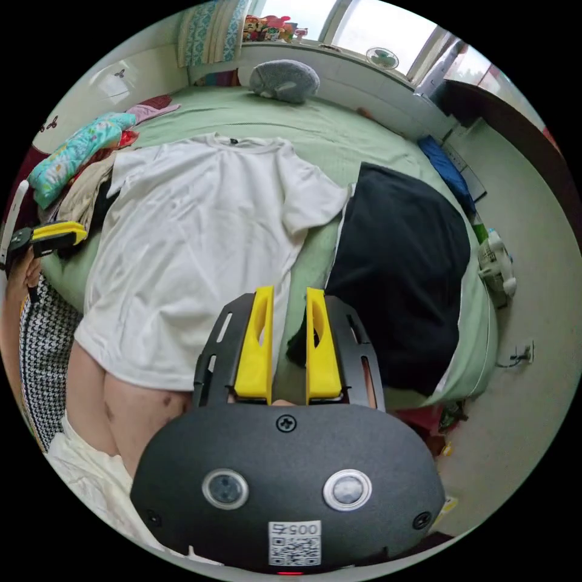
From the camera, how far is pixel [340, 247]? 22.8 cm or so.
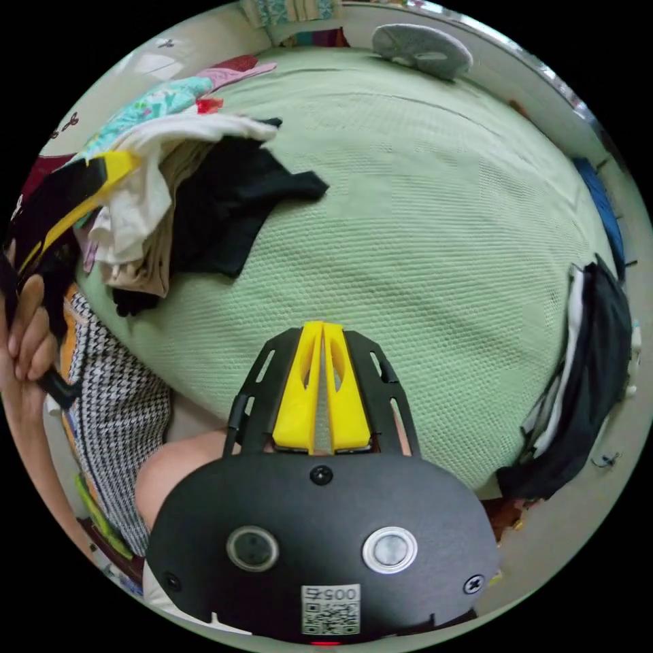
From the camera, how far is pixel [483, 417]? 17.3 cm or so.
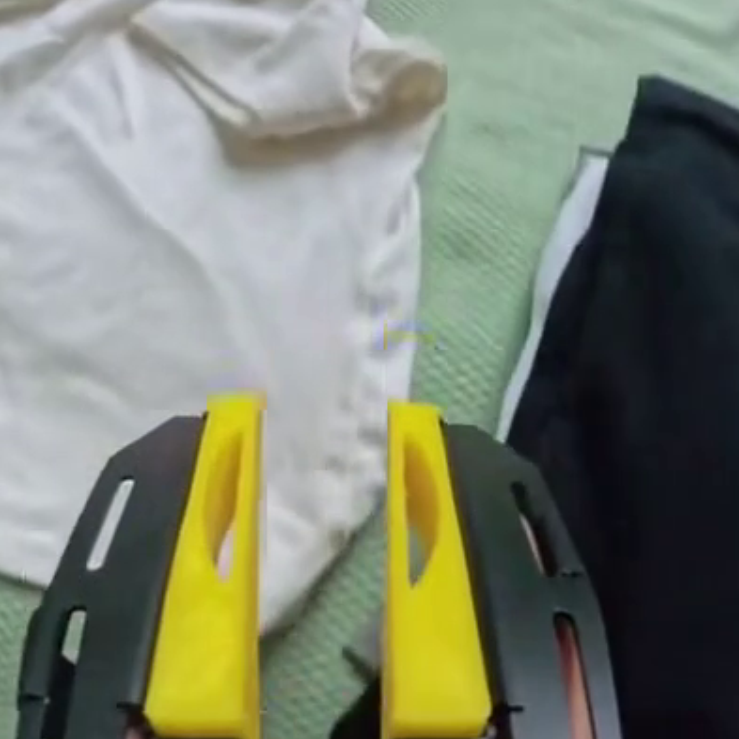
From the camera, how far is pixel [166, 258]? 24.1 cm or so.
